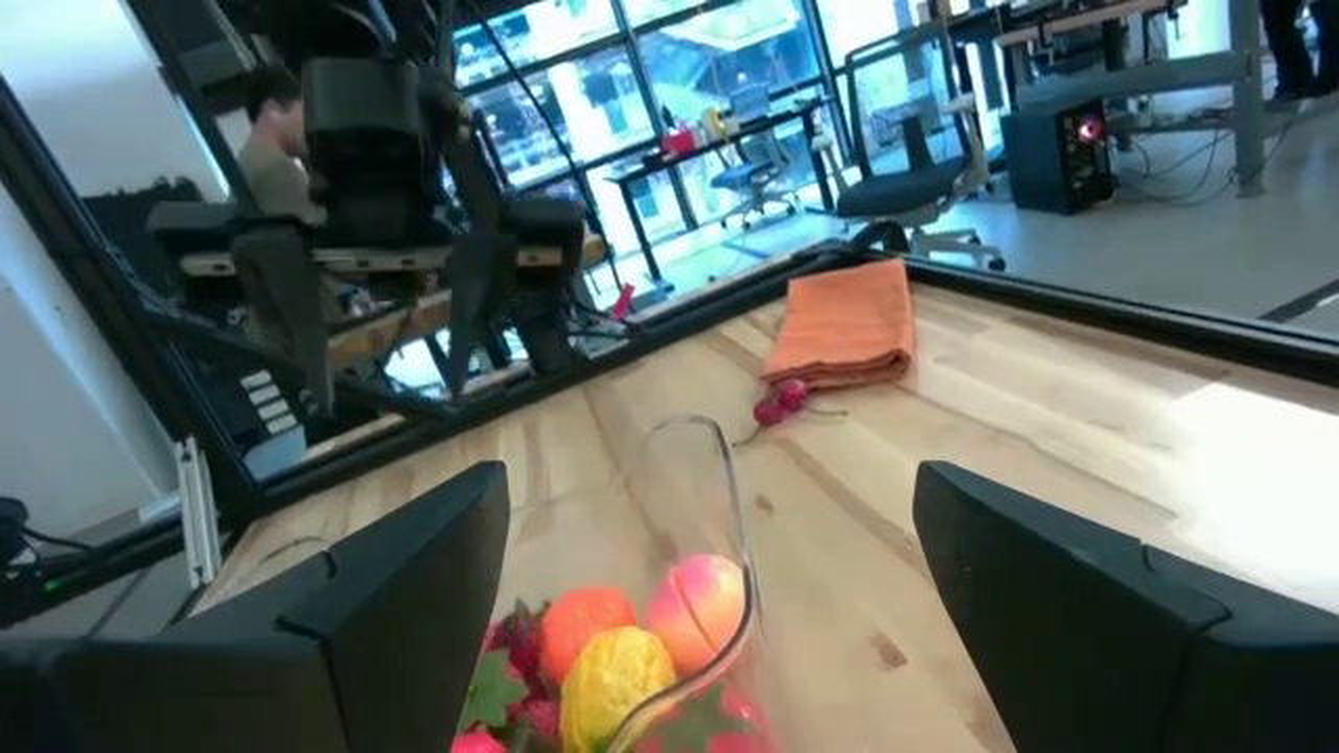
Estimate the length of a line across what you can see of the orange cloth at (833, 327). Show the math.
Actual size ~ 11.9 cm
Opposite edges: (779, 335), (910, 317)
Apparent size = sqrt((910 - 779)**2 + (335 - 317)**2) = 132 px
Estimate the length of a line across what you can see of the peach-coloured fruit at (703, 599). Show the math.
Actual size ~ 4.7 cm
Opposite edges: (668, 646), (731, 563)
Apparent size = sqrt((731 - 668)**2 + (646 - 563)**2) = 104 px
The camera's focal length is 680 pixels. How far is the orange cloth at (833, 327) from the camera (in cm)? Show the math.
Distance = focal length * actual size / apparent size = 680 * 11.9 / 132 = 61.3 cm
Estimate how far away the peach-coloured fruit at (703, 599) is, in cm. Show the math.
Distance = focal length * actual size / apparent size = 680 * 4.7 / 104 = 30.7 cm
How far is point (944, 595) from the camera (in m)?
0.10
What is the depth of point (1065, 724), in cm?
7.6
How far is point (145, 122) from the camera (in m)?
3.36
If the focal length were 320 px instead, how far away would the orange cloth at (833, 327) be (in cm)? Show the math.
Distance = focal length * actual size / apparent size = 320 * 11.9 / 132 = 28.8 cm
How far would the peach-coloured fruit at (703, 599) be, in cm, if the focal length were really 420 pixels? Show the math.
Distance = focal length * actual size / apparent size = 420 * 4.7 / 104 = 19.0 cm
